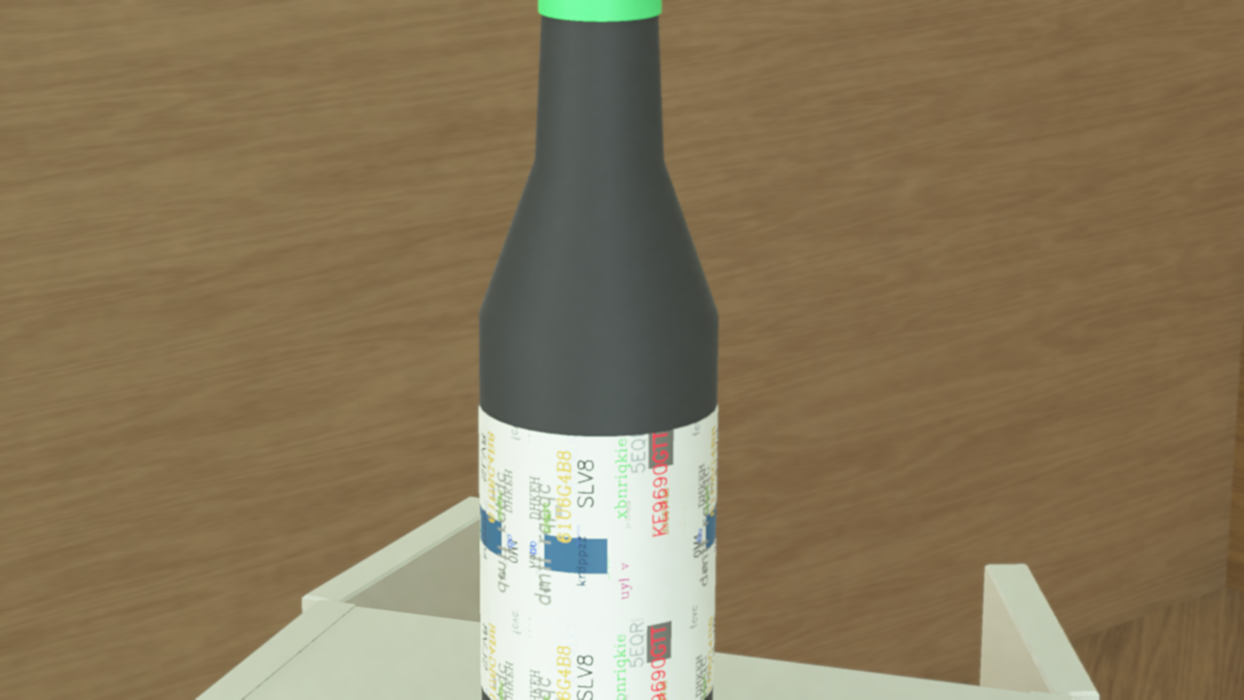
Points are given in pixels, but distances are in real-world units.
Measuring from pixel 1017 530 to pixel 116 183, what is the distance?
1687mm

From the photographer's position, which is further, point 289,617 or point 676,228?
point 289,617

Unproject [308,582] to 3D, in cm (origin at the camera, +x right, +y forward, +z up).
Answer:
(-37.4, 351.5, -27.7)

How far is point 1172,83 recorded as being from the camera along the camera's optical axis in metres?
4.40

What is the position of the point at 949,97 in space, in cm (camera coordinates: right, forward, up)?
(45.4, 408.2, 35.0)

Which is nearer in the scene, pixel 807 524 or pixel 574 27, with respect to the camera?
pixel 574 27

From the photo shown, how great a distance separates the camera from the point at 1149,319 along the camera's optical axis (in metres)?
4.48

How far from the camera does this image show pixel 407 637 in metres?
0.90

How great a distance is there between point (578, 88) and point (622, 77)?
0.43 inches

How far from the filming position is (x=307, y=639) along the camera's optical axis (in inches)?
35.31

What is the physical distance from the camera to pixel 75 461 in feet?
10.71

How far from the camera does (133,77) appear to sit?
10.527ft

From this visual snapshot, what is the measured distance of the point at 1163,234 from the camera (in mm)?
4462

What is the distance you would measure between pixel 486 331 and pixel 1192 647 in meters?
3.91

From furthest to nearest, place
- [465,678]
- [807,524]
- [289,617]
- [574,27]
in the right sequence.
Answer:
[807,524]
[289,617]
[465,678]
[574,27]

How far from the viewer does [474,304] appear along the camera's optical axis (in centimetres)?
359.5

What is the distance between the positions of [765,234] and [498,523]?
3.18m

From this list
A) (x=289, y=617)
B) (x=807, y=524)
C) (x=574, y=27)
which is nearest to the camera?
(x=574, y=27)

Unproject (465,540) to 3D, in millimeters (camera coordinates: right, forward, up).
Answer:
(-53, 1003, -65)

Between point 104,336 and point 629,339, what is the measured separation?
8.560 feet

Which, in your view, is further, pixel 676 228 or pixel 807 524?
pixel 807 524

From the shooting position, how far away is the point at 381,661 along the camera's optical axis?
0.88 meters

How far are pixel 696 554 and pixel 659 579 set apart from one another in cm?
1.3
